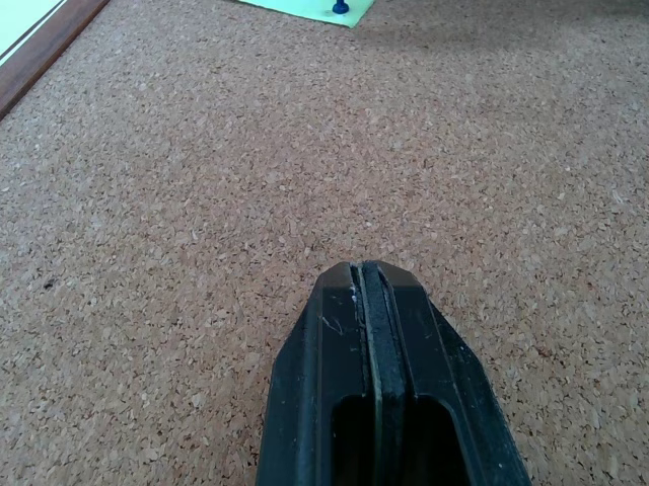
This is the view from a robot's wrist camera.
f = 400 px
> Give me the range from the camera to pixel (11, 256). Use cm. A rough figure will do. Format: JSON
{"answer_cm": 12}
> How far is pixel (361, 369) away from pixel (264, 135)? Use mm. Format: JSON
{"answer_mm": 101}
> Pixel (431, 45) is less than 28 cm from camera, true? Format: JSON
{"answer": true}
